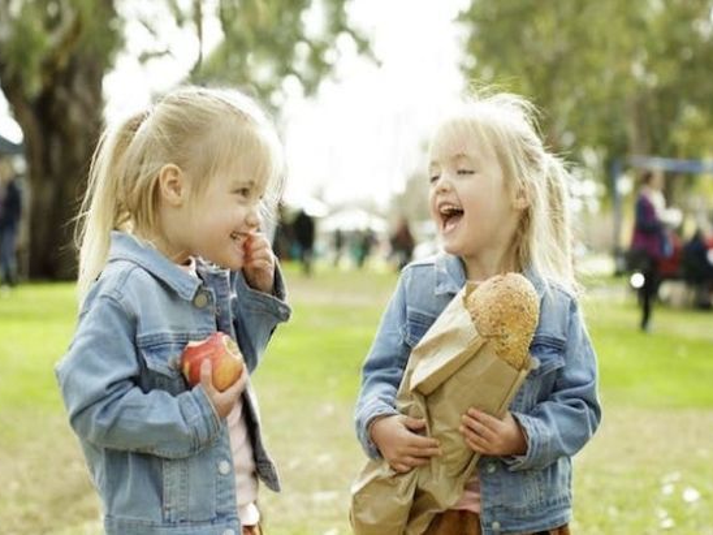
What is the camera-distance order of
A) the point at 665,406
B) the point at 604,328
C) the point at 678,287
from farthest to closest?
the point at 678,287
the point at 604,328
the point at 665,406

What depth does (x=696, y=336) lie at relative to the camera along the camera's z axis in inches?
599

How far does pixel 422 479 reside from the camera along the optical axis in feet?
9.16

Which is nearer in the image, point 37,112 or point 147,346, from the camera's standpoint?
point 147,346

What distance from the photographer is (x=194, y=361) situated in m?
2.56

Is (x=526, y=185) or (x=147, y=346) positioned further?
(x=526, y=185)

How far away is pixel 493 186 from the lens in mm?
2993

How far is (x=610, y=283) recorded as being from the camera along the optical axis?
99.1ft

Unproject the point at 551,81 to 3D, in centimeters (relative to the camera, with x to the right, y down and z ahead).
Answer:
(466, -445, 3118)

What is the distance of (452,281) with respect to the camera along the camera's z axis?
303 cm

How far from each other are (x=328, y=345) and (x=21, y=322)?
3721 mm

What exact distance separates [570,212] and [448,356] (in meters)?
0.70

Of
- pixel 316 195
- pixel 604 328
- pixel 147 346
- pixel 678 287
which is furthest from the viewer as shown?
pixel 316 195

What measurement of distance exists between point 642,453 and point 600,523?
1935mm

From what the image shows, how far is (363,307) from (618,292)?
8.61 metres

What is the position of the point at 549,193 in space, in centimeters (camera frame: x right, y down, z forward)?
(47, -18, 315)

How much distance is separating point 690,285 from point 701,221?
53.5 inches

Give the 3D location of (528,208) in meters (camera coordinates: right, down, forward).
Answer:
(0.41, -0.14, 3.07)

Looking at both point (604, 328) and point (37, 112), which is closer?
point (604, 328)

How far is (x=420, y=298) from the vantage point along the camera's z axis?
304cm

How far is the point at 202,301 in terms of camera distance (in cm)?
270

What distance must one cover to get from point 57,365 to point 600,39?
28.7 meters

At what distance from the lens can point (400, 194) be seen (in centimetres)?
7885
